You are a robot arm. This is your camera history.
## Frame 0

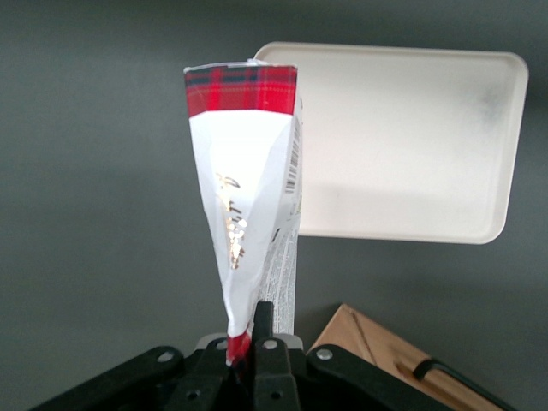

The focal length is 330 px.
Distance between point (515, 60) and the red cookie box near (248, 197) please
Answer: 52.0 centimetres
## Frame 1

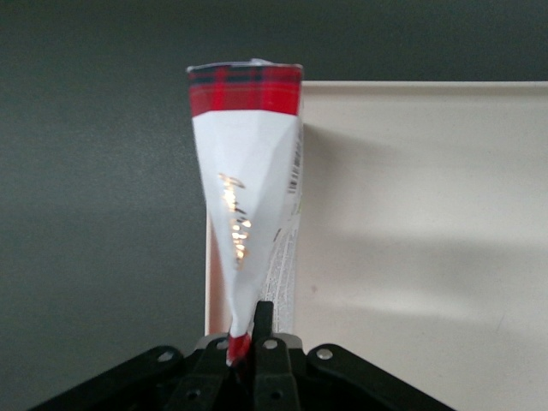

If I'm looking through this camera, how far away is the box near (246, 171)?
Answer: 10.6 centimetres
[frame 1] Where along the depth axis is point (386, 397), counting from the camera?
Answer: 8.8 centimetres
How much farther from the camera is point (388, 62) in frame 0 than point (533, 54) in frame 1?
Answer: 25.7 centimetres
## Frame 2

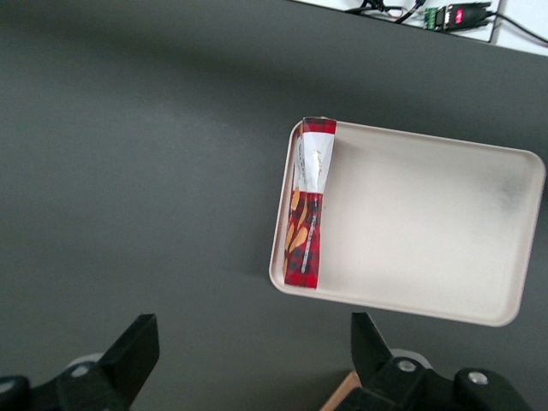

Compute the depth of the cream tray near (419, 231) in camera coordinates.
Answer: 50.2 centimetres
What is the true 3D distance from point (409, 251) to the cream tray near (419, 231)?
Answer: 3.4 centimetres
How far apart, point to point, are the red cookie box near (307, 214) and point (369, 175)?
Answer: 15.2 centimetres
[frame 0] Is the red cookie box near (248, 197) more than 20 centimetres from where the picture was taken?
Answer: No
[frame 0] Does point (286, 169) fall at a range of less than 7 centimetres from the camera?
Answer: No
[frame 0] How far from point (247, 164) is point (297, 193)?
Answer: 4.5 centimetres
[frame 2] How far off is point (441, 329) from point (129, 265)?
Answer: 49.5 centimetres
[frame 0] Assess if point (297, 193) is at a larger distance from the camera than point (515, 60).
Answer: No
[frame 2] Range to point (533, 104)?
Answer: 48.7 centimetres
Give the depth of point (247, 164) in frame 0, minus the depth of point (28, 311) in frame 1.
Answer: -13.0 centimetres
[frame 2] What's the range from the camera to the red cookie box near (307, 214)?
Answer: 40.5 centimetres
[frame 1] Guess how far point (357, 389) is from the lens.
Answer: 9.2 centimetres
